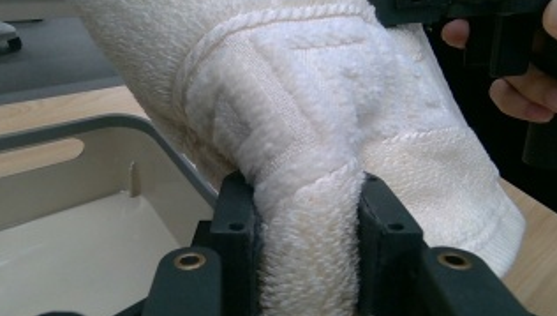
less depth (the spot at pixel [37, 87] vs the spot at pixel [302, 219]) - The spot at pixel [302, 219]
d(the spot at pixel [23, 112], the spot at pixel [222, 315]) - 48.9 centimeters
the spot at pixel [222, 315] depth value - 6.1 centimeters
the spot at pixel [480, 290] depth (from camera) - 6.2 centimeters
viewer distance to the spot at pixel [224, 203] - 8.4 centimeters
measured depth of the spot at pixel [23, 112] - 44.3 centimeters
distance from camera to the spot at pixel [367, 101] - 10.8 centimeters
